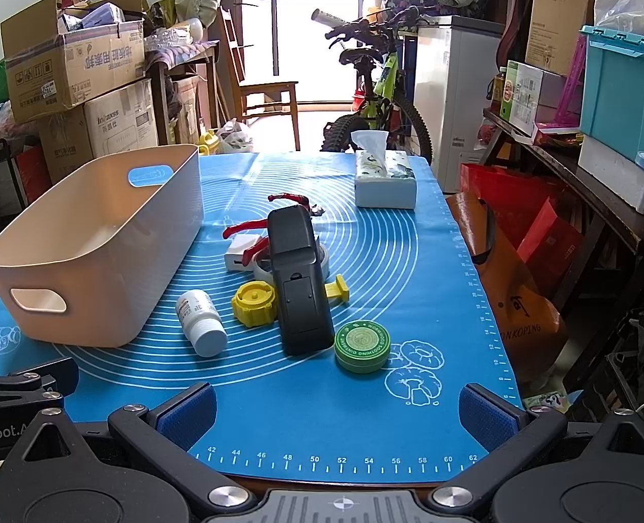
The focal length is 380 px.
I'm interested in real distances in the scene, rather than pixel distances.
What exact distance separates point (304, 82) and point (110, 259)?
3347 millimetres

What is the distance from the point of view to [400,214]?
1.844 feet

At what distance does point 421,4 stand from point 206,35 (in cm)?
123.4

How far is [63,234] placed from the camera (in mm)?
454

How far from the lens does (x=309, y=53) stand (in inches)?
120.23

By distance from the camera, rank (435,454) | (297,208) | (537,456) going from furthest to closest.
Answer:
(297,208), (435,454), (537,456)

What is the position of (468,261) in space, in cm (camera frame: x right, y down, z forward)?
(18.6, -0.3, 46.0)

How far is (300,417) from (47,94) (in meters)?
1.161

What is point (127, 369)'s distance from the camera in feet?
1.064

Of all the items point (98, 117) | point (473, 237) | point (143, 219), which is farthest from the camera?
point (98, 117)

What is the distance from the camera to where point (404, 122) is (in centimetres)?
170.4

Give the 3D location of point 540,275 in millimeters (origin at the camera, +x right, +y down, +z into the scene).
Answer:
(583, 28, 900)

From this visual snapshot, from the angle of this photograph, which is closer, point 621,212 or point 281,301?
point 281,301

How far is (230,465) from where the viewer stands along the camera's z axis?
0.812 feet

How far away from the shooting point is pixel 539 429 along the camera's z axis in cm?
7.2

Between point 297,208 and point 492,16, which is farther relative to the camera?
point 492,16

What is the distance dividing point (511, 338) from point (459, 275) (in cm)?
39.6

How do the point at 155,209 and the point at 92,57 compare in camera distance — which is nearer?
the point at 155,209

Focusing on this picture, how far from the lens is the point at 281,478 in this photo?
0.239m

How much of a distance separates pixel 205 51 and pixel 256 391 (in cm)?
198.3

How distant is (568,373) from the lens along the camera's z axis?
80.2cm

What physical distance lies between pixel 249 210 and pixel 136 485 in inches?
21.66

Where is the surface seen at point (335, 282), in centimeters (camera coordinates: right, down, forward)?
(1.5, 2.4, 42.8)
